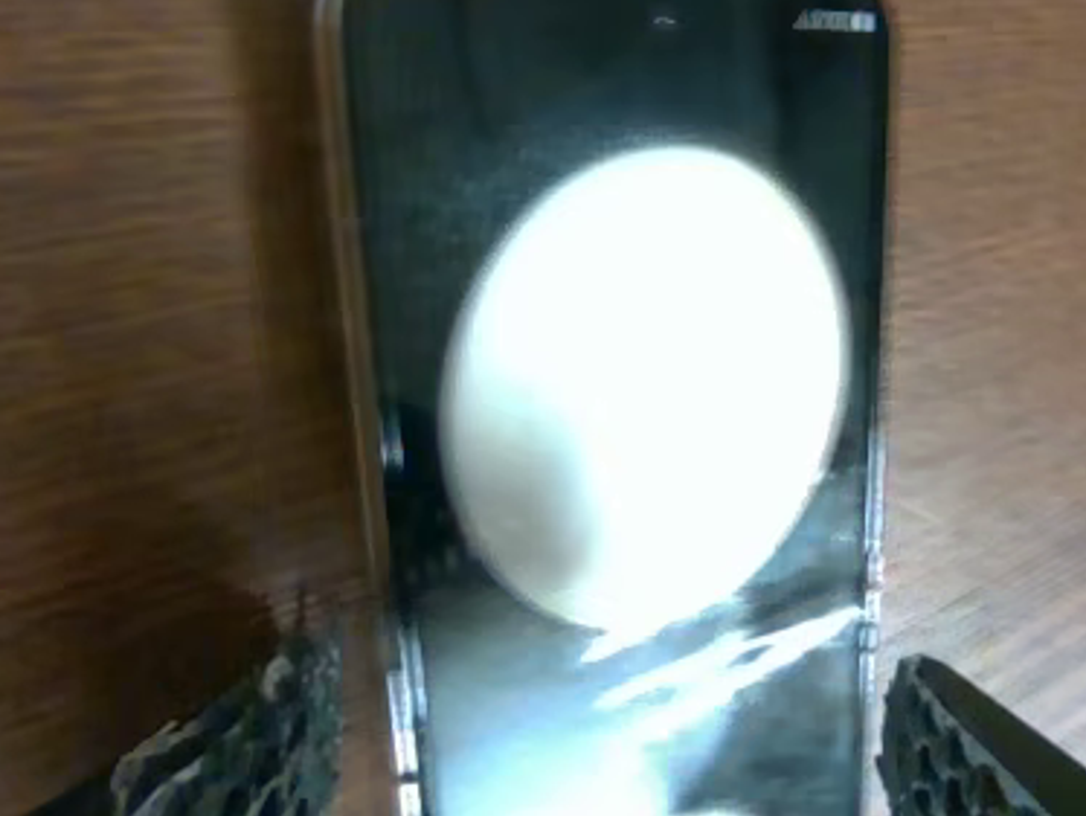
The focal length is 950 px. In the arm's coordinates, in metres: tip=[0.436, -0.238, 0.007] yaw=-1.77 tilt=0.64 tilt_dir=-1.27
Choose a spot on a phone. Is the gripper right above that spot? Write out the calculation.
Phone: pixel (605, 105)
Where the gripper would land: (566, 668)
Gap right in the image ≈ 0.002 m
Gap up in the image ≈ 0.060 m
Image right, in the arm's axes = (cos(yaw), sin(yaw)) = (cos(-1.77), sin(-1.77)) = (-0.198, -0.980)
Image up, in the arm's axes = (-sin(yaw), cos(yaw)) = (0.980, -0.198)
Move = gap right * image right + gap up * image up = 0.002 * (-0.198, -0.980) + 0.060 * (0.980, -0.198) = (0.058, -0.014) m
Target = tip + move = (0.436, -0.238) + (0.058, -0.014) = (0.494, -0.252) m
Distance to move = sqrt(0.058^2 + (-0.014)^2) = 0.060 m
Lined up (within 0.02 m)? 0.060 >= 0.02, so no
